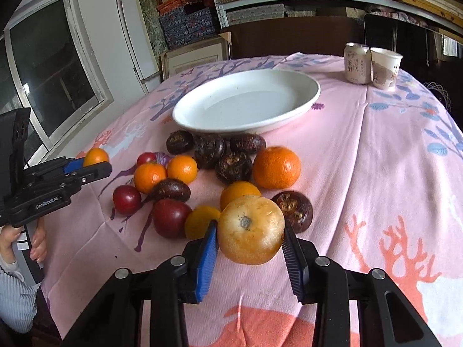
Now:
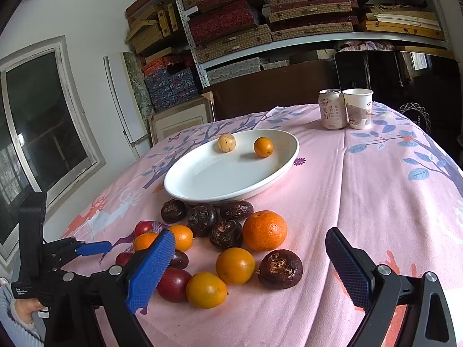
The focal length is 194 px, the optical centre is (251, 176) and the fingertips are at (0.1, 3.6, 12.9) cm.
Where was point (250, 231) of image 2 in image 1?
[262, 164]
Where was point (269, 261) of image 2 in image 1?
[278, 201]
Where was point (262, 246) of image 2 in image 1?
[272, 184]
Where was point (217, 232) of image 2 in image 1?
[224, 164]
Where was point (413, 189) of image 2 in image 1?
[430, 161]
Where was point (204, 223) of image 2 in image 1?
[210, 154]
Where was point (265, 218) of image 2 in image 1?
[279, 152]
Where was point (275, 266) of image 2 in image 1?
[284, 207]
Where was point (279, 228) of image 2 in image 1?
[293, 167]
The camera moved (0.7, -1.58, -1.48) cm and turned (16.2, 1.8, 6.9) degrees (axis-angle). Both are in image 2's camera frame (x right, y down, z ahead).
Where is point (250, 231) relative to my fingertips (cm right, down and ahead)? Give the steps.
In image 1: (262, 164)
Lens distortion: too large to triangulate
Depth by eye ≈ 18.7 cm
Right of the camera = (x − centre x) × depth / focal length = (250 − 251) × 18.7 / 194 = -0.1 cm
Down from the camera = (y − centre y) × depth / focal length = (231 − 176) × 18.7 / 194 = 5.3 cm
Offset = (right, down, depth) − fingertips = (-0.1, 5.3, 18.7) − (0.1, 3.6, 12.9) = (-0.2, 1.7, 5.8) cm
Is that point where the fingertips would close? no
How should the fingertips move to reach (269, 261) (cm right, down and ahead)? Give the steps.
In image 1: (278, 201)
Lens distortion: small
With the camera's turn undone = (278, 201) rotated by (-16.2, -1.8, -6.9) degrees = (280, 257)
Shift in x = 280 − 269 = 11 px
Pixels from centre = 280 − 251 = 29 px
Depth = (focal length × move right − pixels from centre × move ahead) / shift = (194 × 0.7 − 29 × (-1.48)) / 11 = (135.8 − (-42.92)) / 11 = 178.72 / 11 = 16.2 cm
Right of the camera ≈ 1.6 cm
Down from the camera ≈ 7.7 cm
Offset = (right, down, depth) − fingertips = (1.6, 7.7, 16.2) − (0.1, 3.6, 12.9) = (1.5, 4.1, 3.3) cm
Is that point where the fingertips would close? no
